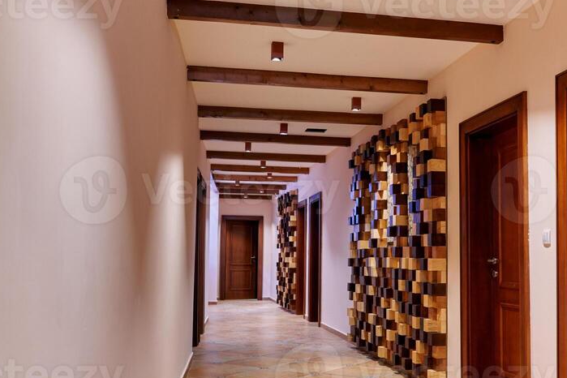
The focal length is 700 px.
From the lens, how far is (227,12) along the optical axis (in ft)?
13.8

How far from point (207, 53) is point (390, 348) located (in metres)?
3.04

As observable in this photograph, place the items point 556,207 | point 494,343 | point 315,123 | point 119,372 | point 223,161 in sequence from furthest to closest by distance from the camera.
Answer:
point 223,161 > point 315,123 > point 494,343 > point 556,207 > point 119,372

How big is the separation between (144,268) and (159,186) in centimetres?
69

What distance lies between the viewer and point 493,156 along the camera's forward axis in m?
4.84

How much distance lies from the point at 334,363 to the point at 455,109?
2906mm

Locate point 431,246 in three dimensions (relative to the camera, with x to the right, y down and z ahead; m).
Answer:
(1.15, 0.44, 5.30)

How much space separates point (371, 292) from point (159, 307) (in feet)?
10.5

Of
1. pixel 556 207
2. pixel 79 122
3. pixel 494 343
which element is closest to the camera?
pixel 79 122

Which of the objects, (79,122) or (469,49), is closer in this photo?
(79,122)

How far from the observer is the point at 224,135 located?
26.6 feet

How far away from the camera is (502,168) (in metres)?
4.69

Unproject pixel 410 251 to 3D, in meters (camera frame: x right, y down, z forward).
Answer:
(1.05, 0.52, 5.64)

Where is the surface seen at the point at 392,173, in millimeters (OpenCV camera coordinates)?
(986, -135, 6230)

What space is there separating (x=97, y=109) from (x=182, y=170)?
3.11 m

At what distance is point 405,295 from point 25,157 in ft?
14.7

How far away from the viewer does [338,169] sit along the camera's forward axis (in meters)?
9.32

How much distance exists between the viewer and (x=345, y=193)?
886cm

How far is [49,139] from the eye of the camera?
1834mm

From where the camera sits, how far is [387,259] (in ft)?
20.5

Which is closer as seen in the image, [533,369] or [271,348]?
[533,369]

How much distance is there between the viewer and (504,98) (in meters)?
4.37
